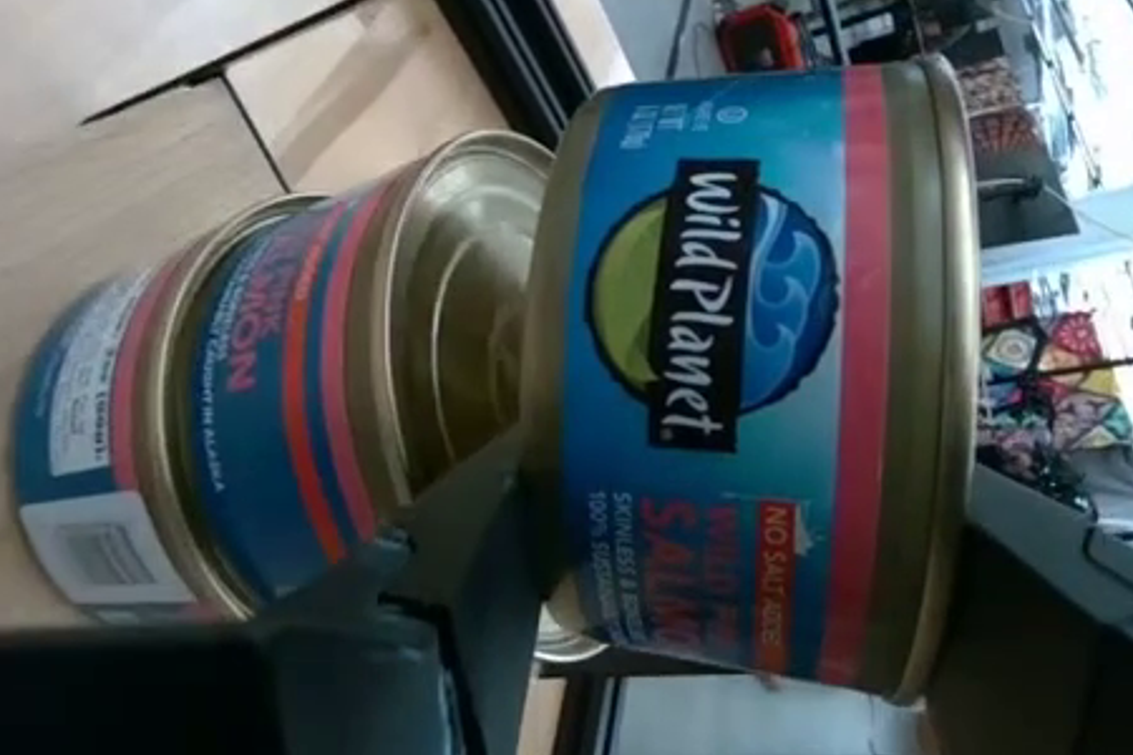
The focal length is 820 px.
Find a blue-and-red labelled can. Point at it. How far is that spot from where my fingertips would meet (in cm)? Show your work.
Where the fingertips would meet: pixel (702, 469), depth ≈ 10.9 cm
Blue-and-red labelled can: pixel (751, 386), depth ≈ 8.0 cm
Ahead = object depth − fingertip depth = 8.0 − 10.9 = -2.9 cm
Right of the fingertips ≈ 0.2 cm
Down from the fingertips ≈ -1.3 cm
Total distance = √(ahead² + right² + down²) = √((-2.9)² + 0.2² + (-1.3)²) = 3.2 cm
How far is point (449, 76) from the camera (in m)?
0.364
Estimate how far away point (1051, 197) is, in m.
3.806
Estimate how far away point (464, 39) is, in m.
0.376
